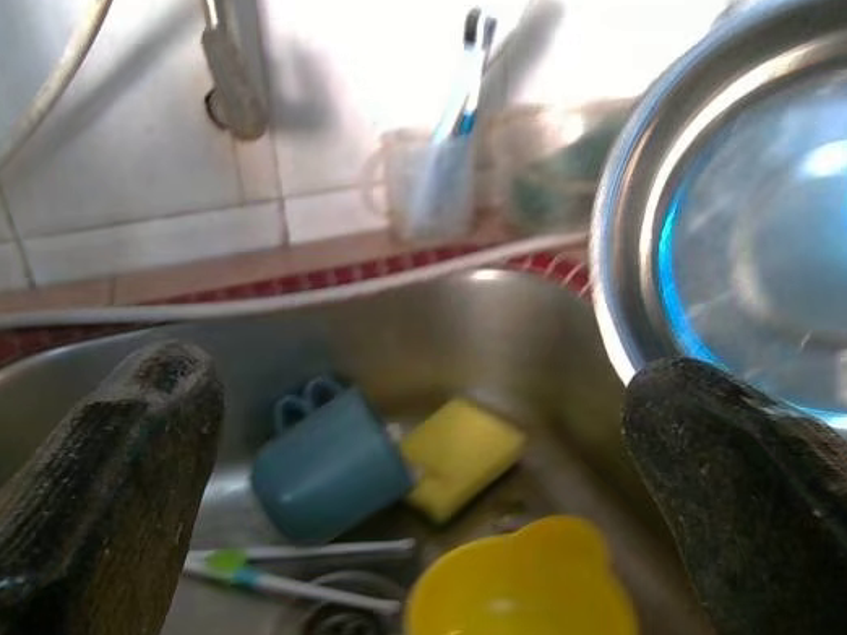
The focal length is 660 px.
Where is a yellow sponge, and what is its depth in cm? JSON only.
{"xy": [463, 457], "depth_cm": 47.8}
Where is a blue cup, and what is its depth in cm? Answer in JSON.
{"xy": [322, 460], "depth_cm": 41.4}
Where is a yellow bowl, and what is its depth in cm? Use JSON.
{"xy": [520, 630], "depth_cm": 33.0}
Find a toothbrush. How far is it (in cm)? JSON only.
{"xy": [317, 590], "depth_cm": 40.4}
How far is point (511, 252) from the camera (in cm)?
47.5
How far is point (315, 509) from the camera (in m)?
0.413
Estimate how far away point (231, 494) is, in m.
0.477
